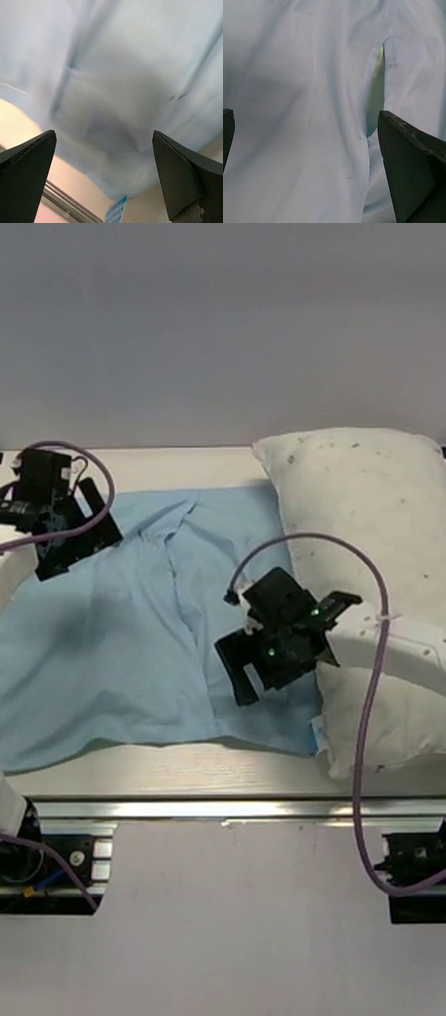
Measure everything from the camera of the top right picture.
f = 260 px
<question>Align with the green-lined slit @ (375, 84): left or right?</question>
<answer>right</answer>
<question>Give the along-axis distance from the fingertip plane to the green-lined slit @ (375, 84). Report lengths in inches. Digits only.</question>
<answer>4.7</answer>
